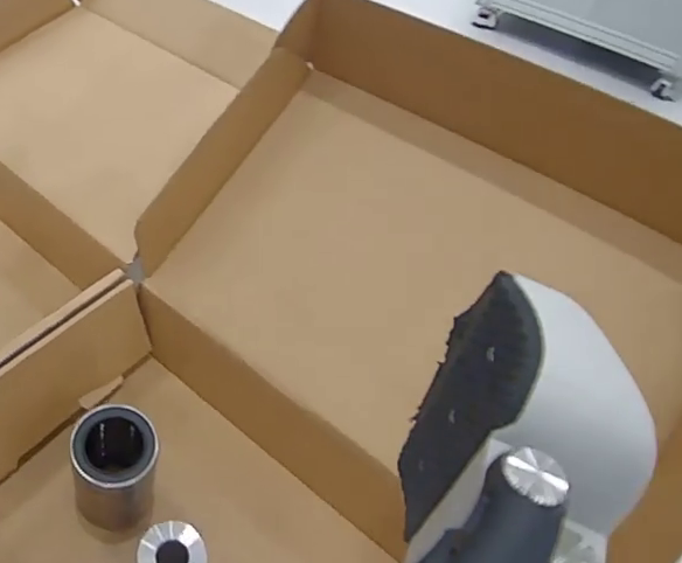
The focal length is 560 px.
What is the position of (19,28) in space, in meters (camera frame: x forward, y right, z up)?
(0.503, -0.323, 0.262)

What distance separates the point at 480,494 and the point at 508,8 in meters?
3.110

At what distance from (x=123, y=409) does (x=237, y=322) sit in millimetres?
93

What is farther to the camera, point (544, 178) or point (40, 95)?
point (40, 95)

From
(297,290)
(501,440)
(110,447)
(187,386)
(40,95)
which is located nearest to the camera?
(501,440)

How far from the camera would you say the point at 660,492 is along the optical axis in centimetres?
30.5

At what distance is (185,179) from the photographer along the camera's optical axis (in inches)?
14.00

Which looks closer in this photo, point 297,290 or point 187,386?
point 297,290

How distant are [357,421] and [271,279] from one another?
0.339ft

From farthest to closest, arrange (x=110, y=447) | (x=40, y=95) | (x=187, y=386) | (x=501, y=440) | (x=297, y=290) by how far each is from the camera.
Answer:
(x=40, y=95) > (x=187, y=386) > (x=297, y=290) > (x=110, y=447) > (x=501, y=440)

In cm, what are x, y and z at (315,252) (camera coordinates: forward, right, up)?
(37.5, -1.8, 1.9)

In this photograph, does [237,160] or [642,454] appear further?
[237,160]

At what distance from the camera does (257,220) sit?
38.4 centimetres

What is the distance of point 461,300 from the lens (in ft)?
1.187

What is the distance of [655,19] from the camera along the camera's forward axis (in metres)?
2.557

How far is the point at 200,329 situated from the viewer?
0.368 metres

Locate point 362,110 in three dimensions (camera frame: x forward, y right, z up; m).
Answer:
(0.400, 0.014, 0.118)

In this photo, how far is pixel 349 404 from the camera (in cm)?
34.8

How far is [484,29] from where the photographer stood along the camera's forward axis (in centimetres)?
279.6

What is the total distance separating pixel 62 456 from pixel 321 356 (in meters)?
0.187

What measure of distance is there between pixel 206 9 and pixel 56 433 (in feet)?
1.351

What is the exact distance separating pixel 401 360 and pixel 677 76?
2.791 meters

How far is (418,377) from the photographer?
35.0 centimetres
